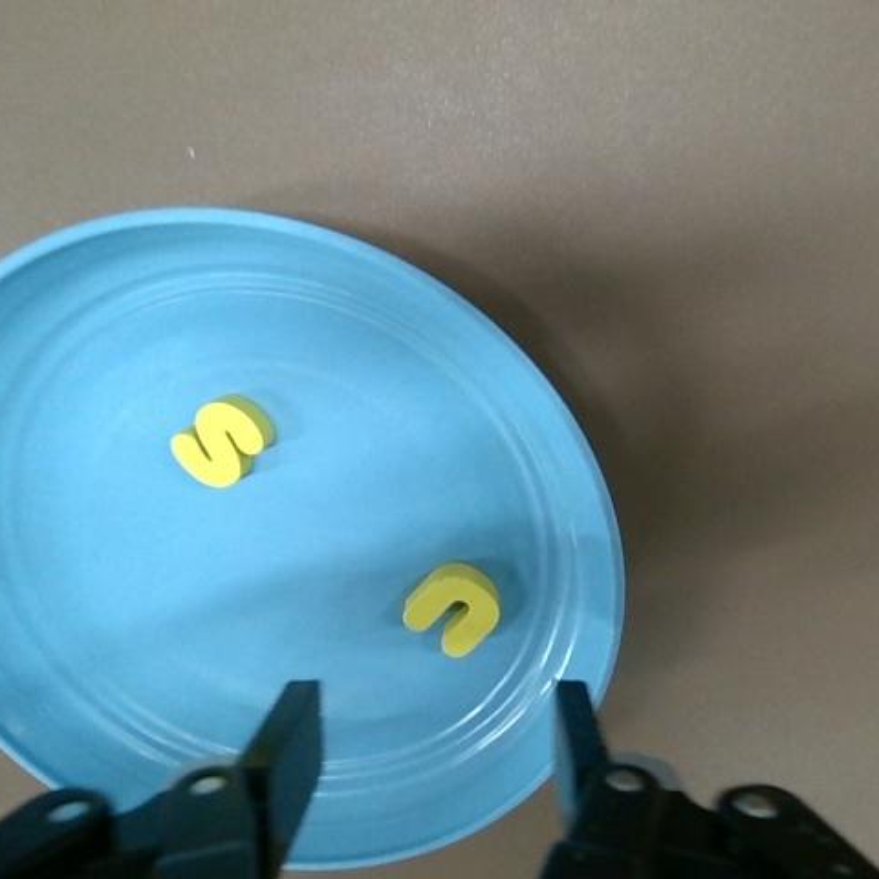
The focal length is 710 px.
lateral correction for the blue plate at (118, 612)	left
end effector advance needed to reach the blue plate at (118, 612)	4.7 cm
